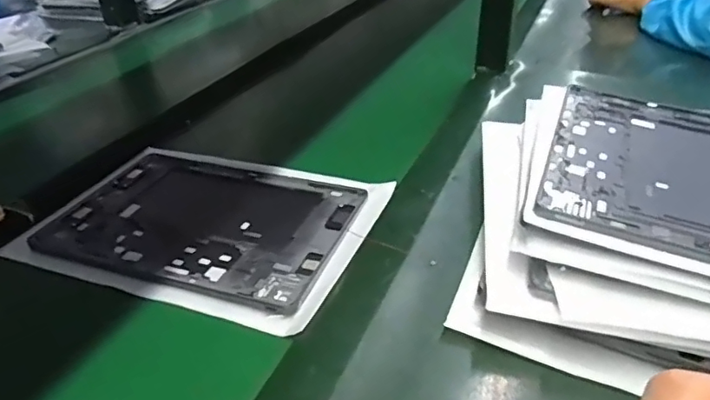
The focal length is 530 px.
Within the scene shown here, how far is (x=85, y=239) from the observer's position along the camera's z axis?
1.530 feet

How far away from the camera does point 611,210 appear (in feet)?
1.264

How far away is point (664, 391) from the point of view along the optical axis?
153mm

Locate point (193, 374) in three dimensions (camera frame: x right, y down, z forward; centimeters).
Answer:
(-11.5, 12.3, 37.6)

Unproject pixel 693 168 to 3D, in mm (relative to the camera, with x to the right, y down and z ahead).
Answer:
(283, -26, 444)

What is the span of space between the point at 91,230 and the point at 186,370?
6.99 inches

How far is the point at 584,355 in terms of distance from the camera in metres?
0.344

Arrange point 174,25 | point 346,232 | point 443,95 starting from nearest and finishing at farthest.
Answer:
point 346,232, point 443,95, point 174,25

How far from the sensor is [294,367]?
1.093 feet

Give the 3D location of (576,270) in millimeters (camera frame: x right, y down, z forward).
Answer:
(150, 47, 359)

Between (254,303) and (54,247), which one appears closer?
(254,303)

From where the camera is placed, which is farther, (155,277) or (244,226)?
(244,226)

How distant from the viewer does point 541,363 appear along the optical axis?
1.122 feet

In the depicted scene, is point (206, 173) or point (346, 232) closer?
point (346, 232)

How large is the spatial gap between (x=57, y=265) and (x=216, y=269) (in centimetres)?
13.4

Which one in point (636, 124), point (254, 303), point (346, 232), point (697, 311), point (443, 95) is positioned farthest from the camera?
point (443, 95)

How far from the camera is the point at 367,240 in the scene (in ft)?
1.424

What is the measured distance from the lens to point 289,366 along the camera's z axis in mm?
334

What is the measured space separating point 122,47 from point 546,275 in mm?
954

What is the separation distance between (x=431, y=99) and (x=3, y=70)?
2.069 feet

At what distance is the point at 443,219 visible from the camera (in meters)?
0.466

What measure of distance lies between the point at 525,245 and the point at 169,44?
96.5 centimetres

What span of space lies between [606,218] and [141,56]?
38.49 inches
